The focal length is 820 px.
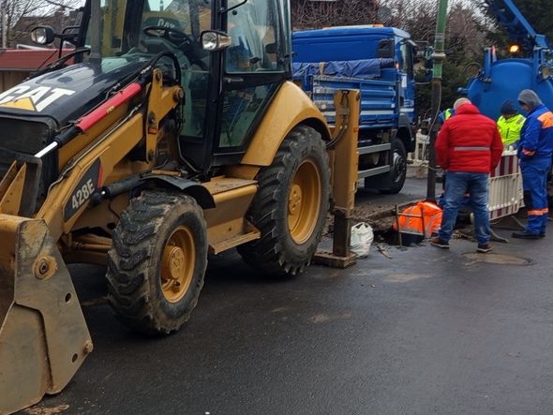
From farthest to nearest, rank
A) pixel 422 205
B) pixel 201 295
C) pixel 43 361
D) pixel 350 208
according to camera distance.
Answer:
1. pixel 422 205
2. pixel 350 208
3. pixel 201 295
4. pixel 43 361

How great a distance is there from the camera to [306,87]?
41.5ft

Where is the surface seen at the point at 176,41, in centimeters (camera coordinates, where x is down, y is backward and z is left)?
(-137, -671, 82)

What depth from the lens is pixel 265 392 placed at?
516 centimetres

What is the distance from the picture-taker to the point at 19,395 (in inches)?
174

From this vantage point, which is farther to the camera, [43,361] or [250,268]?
[250,268]

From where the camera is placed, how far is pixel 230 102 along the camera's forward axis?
22.9 feet

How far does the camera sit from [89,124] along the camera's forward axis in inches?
217

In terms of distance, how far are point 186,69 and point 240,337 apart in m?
2.18

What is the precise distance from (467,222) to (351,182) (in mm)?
3665

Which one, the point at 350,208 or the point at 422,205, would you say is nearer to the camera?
the point at 350,208

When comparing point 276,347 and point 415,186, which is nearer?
point 276,347

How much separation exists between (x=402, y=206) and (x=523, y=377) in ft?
16.7

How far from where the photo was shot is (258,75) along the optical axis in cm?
730

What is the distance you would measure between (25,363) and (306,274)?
413cm

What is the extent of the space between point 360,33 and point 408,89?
1.49 m

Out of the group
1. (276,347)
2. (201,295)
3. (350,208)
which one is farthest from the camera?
(350,208)

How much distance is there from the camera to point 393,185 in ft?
47.3

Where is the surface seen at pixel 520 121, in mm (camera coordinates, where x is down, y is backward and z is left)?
(-1261, -12348, -3460)

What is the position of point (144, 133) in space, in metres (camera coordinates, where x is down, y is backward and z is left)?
(-0.55, -6.03, 0.97)

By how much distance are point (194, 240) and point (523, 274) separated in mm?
4170

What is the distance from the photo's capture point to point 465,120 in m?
9.75

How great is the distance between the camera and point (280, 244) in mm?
7470
